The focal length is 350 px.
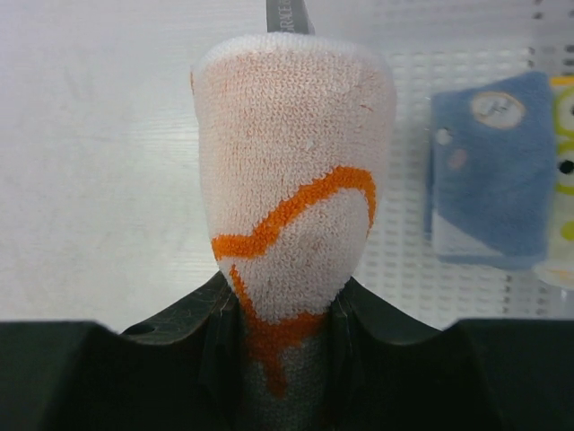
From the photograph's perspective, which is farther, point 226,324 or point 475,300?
point 475,300

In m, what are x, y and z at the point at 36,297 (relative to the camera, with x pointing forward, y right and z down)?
(0.385, -0.275, 0.092)

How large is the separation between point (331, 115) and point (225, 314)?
57 millimetres

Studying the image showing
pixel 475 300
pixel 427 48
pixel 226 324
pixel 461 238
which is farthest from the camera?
pixel 475 300

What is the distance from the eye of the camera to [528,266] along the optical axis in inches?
8.94

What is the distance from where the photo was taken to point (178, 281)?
35.3cm

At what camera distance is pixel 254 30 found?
0.299 meters

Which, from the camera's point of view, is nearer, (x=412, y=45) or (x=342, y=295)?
(x=342, y=295)

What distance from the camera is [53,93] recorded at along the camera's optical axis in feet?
1.116

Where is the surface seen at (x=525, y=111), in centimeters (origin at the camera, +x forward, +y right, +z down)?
(21.0, 14.4, -6.2)

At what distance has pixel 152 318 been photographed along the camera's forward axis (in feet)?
0.267

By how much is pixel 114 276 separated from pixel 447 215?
32.0cm

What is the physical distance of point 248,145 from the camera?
9.2 cm

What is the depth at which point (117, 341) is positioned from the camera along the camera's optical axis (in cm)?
4.0

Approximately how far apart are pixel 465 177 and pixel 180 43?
259 millimetres

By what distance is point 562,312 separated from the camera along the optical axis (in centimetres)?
28.4

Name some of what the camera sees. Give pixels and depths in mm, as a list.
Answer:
- basket (395, 256): 305 mm
- orange towel (291, 180): 91 mm
- blue towel (489, 171): 223 mm

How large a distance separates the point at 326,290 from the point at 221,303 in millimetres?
29
